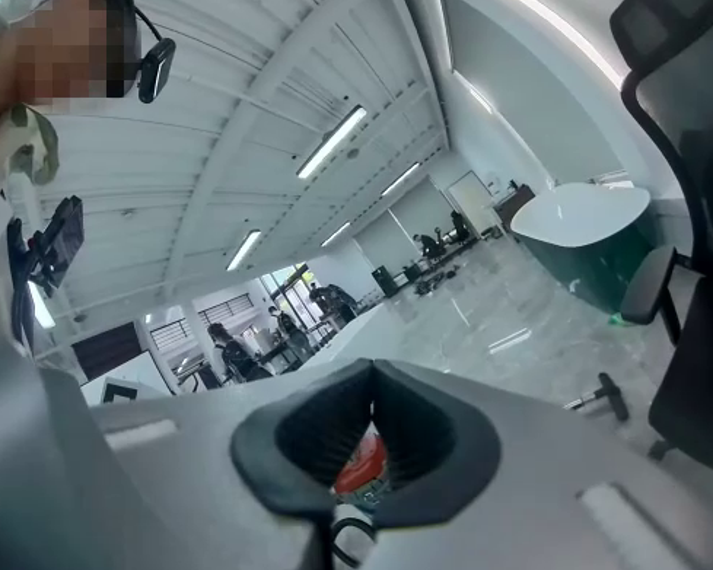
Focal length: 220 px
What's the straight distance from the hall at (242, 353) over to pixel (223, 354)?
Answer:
roughly 0.25 meters
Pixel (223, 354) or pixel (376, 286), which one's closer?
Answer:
The closer one is pixel (223, 354).
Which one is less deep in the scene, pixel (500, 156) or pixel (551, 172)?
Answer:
Pretty sure it's pixel (551, 172).
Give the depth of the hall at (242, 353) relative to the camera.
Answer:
I'd estimate 2.66 meters.
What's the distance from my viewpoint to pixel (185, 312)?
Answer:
Looks like 3.99 meters.
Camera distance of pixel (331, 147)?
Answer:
It's roughly 2.41 meters from the lens.
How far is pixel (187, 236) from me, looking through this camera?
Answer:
2.52 meters.
